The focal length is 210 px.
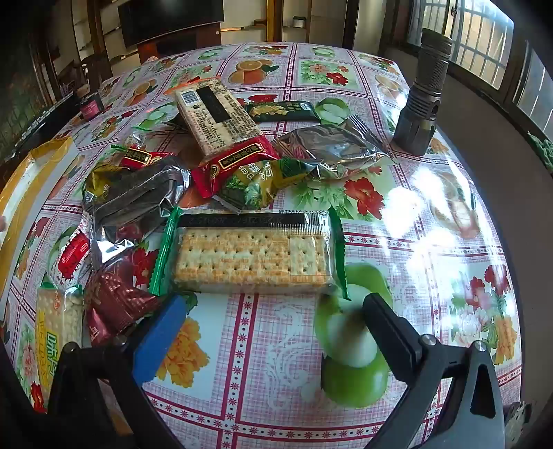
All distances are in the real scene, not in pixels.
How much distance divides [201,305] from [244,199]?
67mm

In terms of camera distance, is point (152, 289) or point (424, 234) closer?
point (152, 289)

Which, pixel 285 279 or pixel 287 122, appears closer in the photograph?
pixel 285 279

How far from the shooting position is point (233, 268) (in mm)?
106

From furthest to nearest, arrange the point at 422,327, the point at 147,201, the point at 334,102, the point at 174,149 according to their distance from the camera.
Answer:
the point at 334,102 → the point at 174,149 → the point at 147,201 → the point at 422,327

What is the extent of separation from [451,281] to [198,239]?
0.18 meters

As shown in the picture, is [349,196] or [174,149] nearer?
[349,196]

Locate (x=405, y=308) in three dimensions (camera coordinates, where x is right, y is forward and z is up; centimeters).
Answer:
(8.3, 11.0, -4.8)

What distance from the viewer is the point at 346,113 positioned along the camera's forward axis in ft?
0.78

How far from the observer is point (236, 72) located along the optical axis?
28.6 cm

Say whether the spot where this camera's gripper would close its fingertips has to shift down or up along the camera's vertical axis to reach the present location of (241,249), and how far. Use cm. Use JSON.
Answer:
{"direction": "up", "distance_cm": 2.8}

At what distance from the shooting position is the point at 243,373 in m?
0.09

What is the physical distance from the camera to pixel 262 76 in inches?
10.88

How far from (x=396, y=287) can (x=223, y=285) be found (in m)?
0.11

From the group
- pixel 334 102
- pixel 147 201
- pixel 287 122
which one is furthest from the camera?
pixel 334 102

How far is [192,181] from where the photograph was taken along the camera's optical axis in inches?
6.49

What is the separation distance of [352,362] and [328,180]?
0.13 metres

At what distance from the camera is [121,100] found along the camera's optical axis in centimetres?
31.7

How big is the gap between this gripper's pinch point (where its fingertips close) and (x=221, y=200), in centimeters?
6.9

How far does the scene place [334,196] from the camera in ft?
0.52

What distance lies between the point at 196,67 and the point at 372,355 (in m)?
0.50

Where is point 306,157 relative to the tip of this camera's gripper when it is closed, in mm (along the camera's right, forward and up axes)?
(23, 21, 93)

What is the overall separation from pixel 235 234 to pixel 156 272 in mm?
54

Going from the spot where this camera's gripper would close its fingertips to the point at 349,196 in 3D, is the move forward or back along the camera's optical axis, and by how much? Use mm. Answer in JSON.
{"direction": "forward", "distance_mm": 28}

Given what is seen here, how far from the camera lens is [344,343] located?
0.10m

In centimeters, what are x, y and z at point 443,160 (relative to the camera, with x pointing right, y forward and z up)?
(21.6, 19.5, 9.3)

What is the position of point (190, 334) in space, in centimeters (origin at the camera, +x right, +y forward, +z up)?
(-4.7, 10.3, -5.7)
